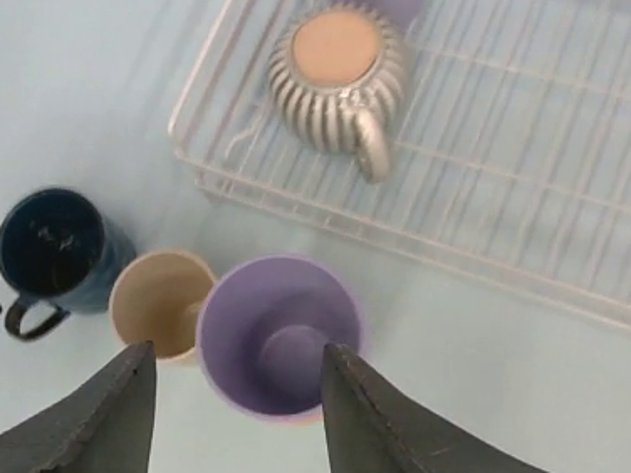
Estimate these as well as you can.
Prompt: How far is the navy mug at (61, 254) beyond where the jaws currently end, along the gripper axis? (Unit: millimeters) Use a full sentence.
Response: The along-axis distance from the fingertips to the navy mug at (61, 254) works out to 295 mm.

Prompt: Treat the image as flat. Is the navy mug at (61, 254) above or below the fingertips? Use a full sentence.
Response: In the image, the navy mug at (61, 254) is above the fingertips.

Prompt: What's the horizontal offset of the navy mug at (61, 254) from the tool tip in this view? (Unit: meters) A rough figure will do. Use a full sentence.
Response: The lateral shift required before the jaws line up with the navy mug at (61, 254) is 0.15 m to the left.

